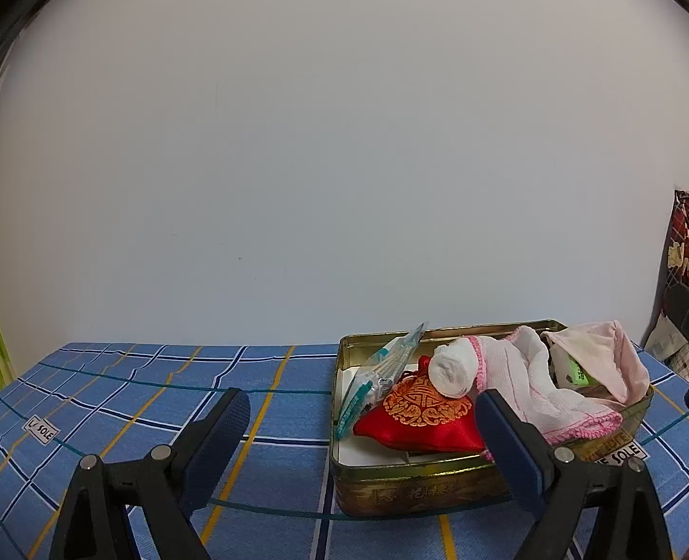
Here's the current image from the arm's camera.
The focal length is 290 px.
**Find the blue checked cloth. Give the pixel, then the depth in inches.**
(119, 410), 9.7 inches

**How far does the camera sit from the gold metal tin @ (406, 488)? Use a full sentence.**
From the look of it, the gold metal tin @ (406, 488) is 5.5 inches from the camera.

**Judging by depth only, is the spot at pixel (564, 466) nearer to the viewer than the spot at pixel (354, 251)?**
yes

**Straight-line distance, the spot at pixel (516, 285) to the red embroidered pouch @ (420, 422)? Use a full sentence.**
The vector from the spot at pixel (516, 285) to the red embroidered pouch @ (420, 422) has a length of 12.1 inches.

